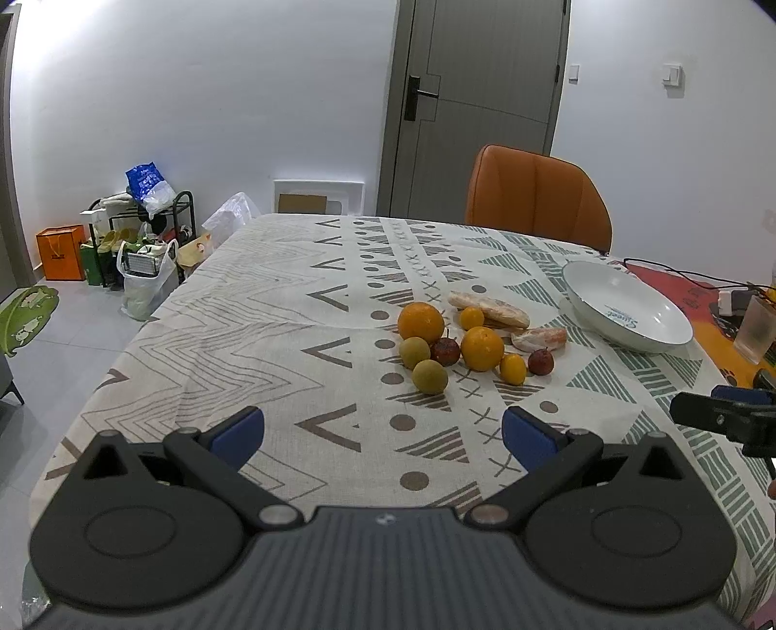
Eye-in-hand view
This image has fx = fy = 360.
The fruit @ (480, 346) — how wide is it in reality? Approx. 37 mm
Any idea how far the plate @ (631, 313) is from the patterned cloth @ (284, 324)? Approx. 454 mm
